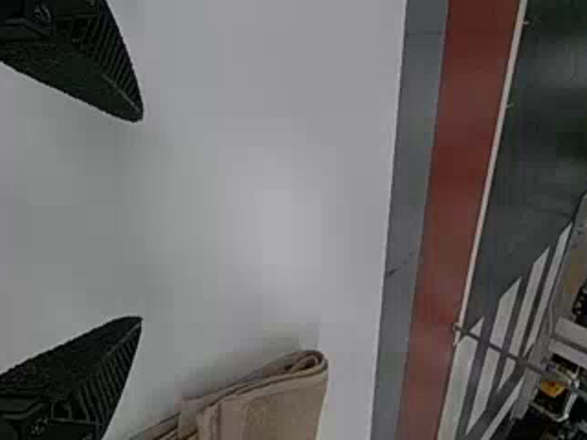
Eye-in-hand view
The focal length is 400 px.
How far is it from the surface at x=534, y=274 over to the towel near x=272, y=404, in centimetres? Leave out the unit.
562.1
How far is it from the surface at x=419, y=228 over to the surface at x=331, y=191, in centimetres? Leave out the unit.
207.5
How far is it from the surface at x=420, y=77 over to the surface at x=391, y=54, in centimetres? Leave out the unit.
164.8
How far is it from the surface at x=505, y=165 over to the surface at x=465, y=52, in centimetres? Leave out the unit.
130.5
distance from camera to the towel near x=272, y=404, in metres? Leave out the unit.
0.380
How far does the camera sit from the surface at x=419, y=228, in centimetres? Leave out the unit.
234.6
